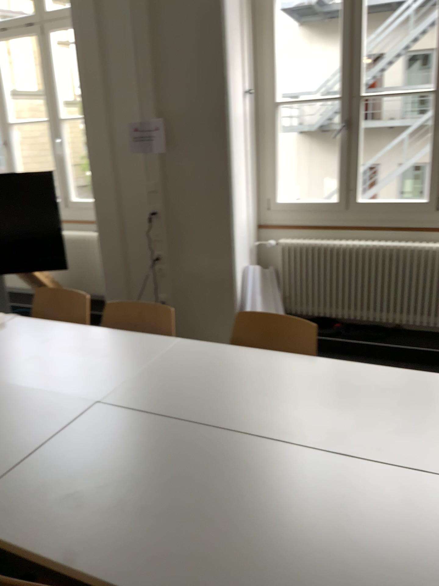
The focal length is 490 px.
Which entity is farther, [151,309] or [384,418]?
[151,309]

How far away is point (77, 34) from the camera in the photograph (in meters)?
3.55

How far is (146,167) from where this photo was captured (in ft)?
11.8

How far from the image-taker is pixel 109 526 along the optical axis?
45.8 inches

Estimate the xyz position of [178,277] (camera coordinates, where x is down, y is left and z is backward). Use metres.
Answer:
(-0.07, 0.31, -3.81)

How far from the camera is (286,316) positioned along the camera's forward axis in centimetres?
234

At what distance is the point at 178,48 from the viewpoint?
10.8ft

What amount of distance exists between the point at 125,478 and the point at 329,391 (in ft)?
2.50

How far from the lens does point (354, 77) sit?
342 cm

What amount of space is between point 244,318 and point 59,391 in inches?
35.9

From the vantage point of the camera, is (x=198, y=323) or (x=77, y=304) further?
(x=198, y=323)

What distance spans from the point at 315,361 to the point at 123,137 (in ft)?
7.99

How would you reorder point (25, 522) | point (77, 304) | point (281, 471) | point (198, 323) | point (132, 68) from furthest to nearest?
point (198, 323), point (132, 68), point (77, 304), point (281, 471), point (25, 522)

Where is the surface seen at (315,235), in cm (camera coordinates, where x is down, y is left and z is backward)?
(-39, -76, -383)

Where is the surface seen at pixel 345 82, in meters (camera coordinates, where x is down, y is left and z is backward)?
(-1.43, -0.89, -3.45)

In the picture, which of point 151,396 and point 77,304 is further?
point 77,304

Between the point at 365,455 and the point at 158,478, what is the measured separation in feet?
1.89

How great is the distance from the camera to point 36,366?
203cm

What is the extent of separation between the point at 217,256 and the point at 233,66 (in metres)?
1.34

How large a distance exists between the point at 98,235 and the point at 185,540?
3.16 metres

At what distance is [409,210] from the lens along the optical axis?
358 cm

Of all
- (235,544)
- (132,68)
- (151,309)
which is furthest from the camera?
(132,68)

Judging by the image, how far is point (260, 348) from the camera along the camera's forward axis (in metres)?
2.26
